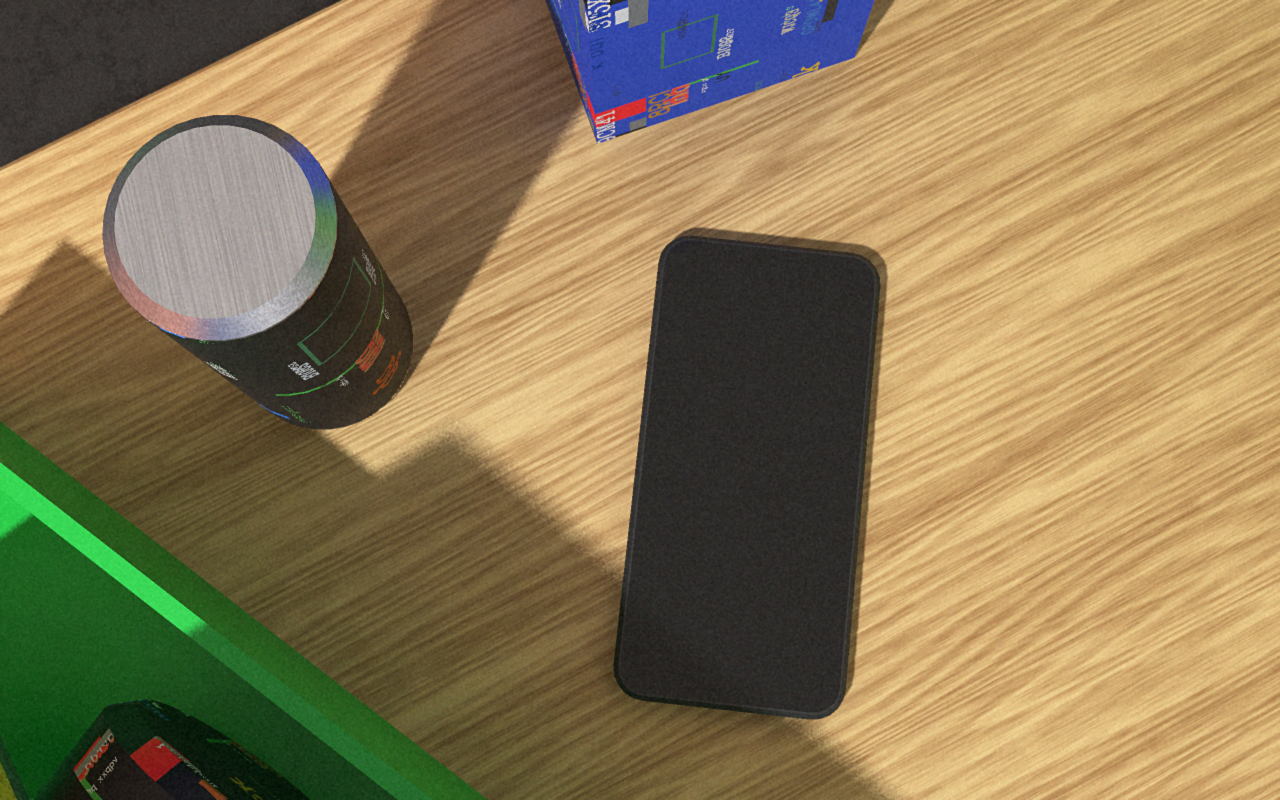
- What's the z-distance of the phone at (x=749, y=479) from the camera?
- About 473 millimeters.
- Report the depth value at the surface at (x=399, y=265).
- Maybe 493 millimeters.
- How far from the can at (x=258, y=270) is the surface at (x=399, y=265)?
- That's roughly 140 millimeters.
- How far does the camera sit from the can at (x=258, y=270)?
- Roughly 355 millimeters from the viewpoint.
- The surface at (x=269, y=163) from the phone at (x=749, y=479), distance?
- They're about 180 millimeters apart.
